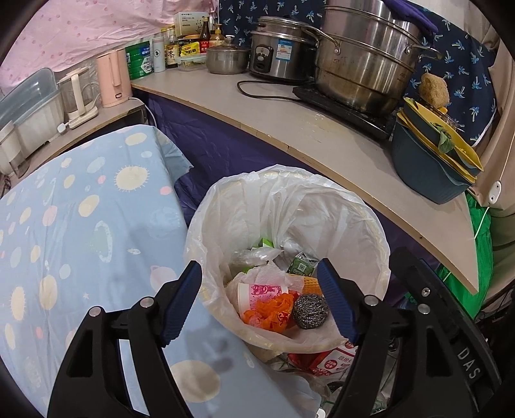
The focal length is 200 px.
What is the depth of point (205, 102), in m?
0.43
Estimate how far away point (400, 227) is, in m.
0.26
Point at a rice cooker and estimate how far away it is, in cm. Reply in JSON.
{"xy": [277, 51], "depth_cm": 50.1}
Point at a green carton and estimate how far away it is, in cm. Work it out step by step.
Position in the image: (301, 264)
Endpoints: (292, 260), (313, 271)
Size in pixels = sqrt((313 - 292)^2 + (271 - 260)^2) = 24 px
Actual size: about 4.4 cm
Distance from the camera = focal length * actual size / size in pixels = 200 * 4.4 / 24 = 36.7 cm
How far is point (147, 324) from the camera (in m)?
0.06
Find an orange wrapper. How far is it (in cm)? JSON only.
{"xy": [269, 310], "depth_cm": 25.8}
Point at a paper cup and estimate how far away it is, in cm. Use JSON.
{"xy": [257, 294], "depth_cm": 29.5}
